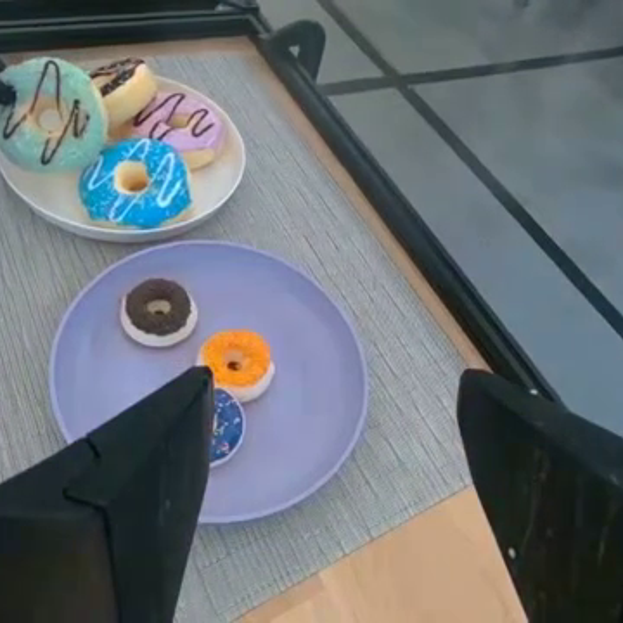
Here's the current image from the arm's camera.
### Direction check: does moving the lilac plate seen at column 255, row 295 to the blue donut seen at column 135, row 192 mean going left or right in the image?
Left

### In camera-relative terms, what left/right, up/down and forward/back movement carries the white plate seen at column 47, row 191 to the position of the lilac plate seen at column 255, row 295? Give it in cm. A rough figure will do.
Right 16 cm, down 8 cm, back 1 cm

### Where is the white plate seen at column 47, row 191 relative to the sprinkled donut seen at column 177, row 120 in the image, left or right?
Left

